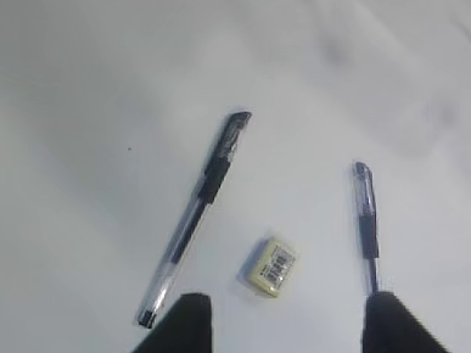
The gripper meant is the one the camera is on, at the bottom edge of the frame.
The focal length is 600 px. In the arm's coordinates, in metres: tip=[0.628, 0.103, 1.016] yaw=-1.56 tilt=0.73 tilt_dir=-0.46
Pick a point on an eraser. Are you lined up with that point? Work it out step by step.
Eraser: at (272, 267)
Spot straight below the gripper: (121, 340)
Gap right in the image ≈ 0.086 m
Gap up in the image ≈ 0.043 m
Image right, in the arm's axes = (cos(yaw), sin(yaw)) = (cos(-1.56), sin(-1.56)) = (0.011, -1.000)
Image up, in the arm's axes = (-sin(yaw), cos(yaw)) = (1.000, 0.011)
Move = gap right * image right + gap up * image up = 0.086 * (0.011, -1.000) + 0.043 * (1.000, 0.011) = (0.044, -0.086) m
Target = tip + move = (0.628, 0.103) + (0.044, -0.086) = (0.672, 0.017) m
Length of the move = sqrt(0.044^2 + (-0.086)^2) = 0.097 m
Lined up (within 0.02 m)? 0.097 >= 0.02, so no
